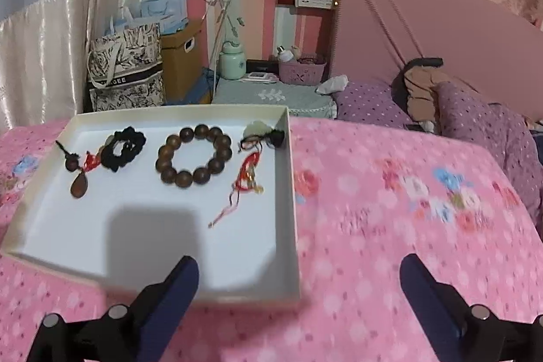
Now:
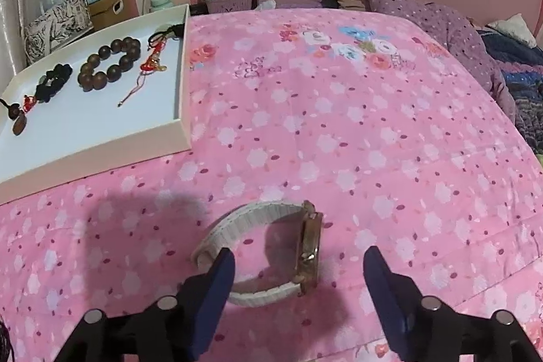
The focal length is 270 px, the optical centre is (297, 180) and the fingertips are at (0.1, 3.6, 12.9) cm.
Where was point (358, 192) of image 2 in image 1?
out of view
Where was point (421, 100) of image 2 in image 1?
[493, 270]
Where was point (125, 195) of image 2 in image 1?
[224, 343]
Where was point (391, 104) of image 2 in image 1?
[471, 280]
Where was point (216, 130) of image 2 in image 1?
[322, 295]
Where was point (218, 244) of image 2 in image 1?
out of view
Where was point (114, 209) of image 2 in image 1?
[211, 352]
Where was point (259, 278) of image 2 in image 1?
out of view
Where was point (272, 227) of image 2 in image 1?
out of view
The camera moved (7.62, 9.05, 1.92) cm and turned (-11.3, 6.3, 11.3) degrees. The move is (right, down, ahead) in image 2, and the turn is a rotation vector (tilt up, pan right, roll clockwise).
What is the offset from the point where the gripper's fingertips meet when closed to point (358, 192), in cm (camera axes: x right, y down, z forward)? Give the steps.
Same point in image 1: out of view, so can't triangulate
Depth by eye ~ 18.4 cm
Right of the camera = (x - centre x) * depth / focal length = (358 - 297) * 18.4 / 270 = 4.2 cm
Down from the camera = (y - centre y) * depth / focal length = (192 - 180) * 18.4 / 270 = 0.8 cm
Offset = (right, down, depth) - fingertips = (4.2, 0.8, 18.4) - (0.1, 3.6, 12.9) = (4.1, -2.8, 5.5) cm
Between the fingers? no
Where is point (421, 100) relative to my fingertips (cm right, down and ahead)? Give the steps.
Same point in image 1: (493, 270)
Lens distortion: too large to triangulate
Depth by eye ~ 24.2 cm
Right of the camera ~ 12.4 cm
Down from the camera ~ -8.1 cm
Offset = (right, down, depth) - fingertips = (12.4, -8.1, 24.2) - (0.1, 3.6, 12.9) = (12.3, -11.7, 11.3) cm
Between the fingers? no
